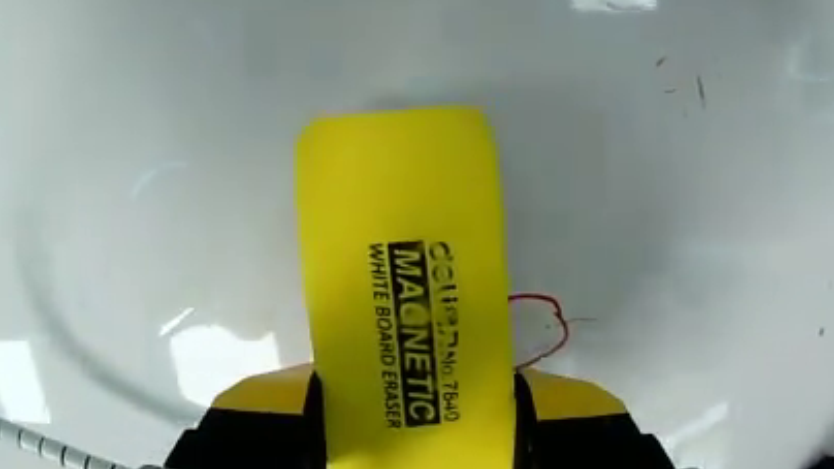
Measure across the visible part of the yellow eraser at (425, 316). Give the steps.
Actual size ≈ 4.5 cm
Endpoints: (311, 324), (507, 311)
Apparent size = √((507 - 311)² + (324 - 311)²) = 196 px
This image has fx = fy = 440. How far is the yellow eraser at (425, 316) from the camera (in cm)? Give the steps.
Depth = focal length · actual size / apparent size = 440 · 4.5 / 196 = 10.1 cm
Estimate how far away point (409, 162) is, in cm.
10.1
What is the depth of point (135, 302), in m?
0.129
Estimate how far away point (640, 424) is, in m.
0.134
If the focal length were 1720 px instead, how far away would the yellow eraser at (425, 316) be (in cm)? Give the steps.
Depth = focal length · actual size / apparent size = 1720 · 4.5 / 196 = 39.5 cm
